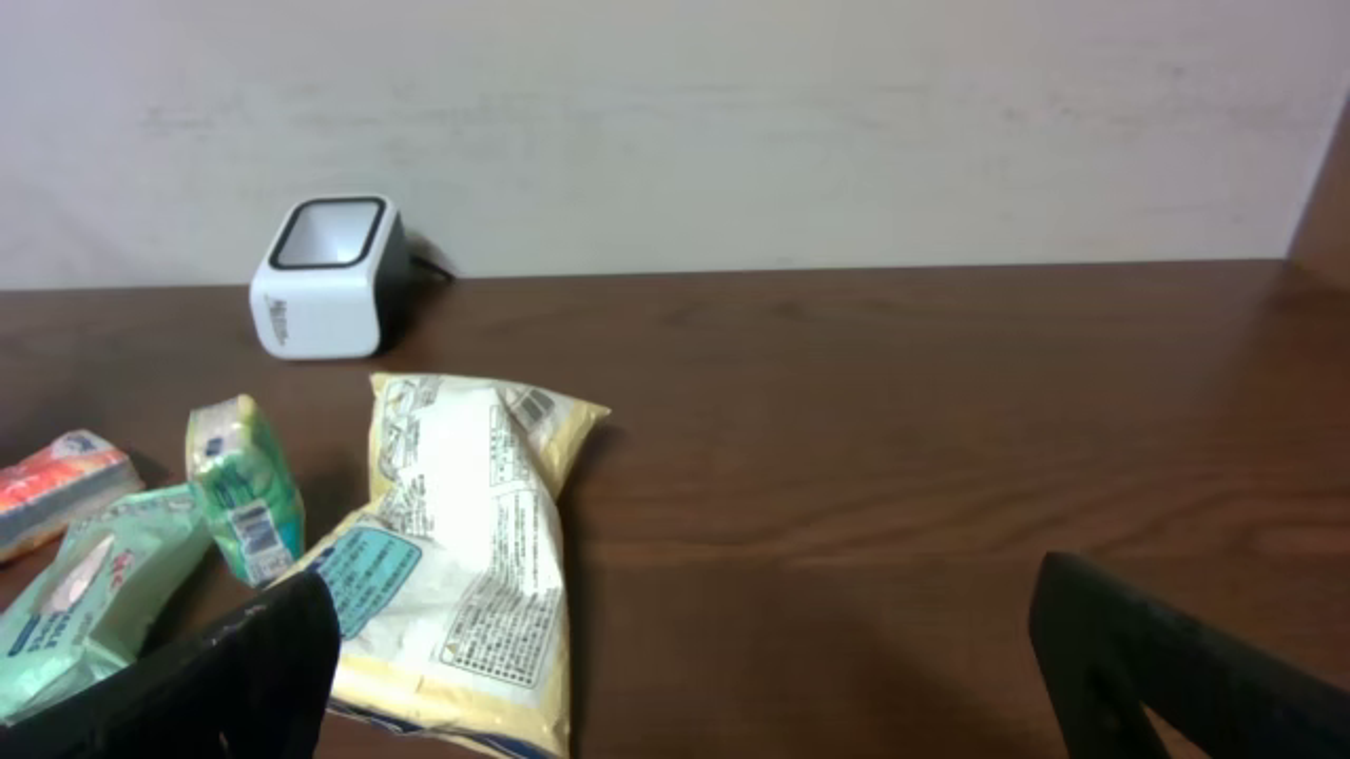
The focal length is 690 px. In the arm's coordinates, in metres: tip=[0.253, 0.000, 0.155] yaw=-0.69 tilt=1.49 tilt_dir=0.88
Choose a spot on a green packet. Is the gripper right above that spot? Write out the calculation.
Green packet: pixel (76, 620)
Where the gripper would land: below the image
Offset right in the image ≈ -0.236 m
Offset up in the image ≈ 0.116 m
Image right, in the arm's axes = (cos(yaw), sin(yaw)) = (cos(-0.69), sin(-0.69)) = (0.771, -0.637)
Image up, in the arm's axes = (-sin(yaw), cos(yaw)) = (0.637, 0.771)
Move = offset right × image right + offset up × image up = -0.236 × (0.771, -0.637) + 0.116 × (0.637, 0.771) = (-0.108, 0.240) m
New position = tip + move = (0.253, 0.000) + (-0.108, 0.240) = (0.145, 0.240) m
Distance to move = √((-0.108)² + 0.240²) = 0.263 m
Lined up (within 0.02 m)? 0.263 ≥ 0.02, so no
